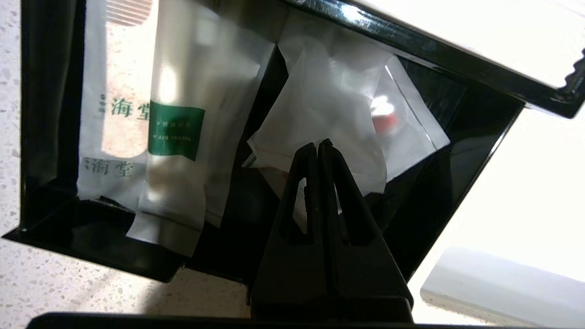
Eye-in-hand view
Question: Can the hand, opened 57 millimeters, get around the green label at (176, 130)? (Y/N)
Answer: Y

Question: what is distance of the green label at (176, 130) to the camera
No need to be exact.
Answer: 150 millimeters

